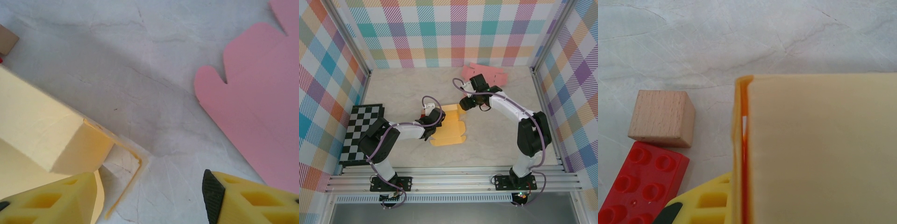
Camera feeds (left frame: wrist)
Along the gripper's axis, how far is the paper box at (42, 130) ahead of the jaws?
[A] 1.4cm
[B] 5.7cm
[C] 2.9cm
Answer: C
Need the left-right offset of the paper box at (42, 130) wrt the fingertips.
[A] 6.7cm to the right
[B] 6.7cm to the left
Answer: B
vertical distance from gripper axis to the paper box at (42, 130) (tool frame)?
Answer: 1.2cm up.
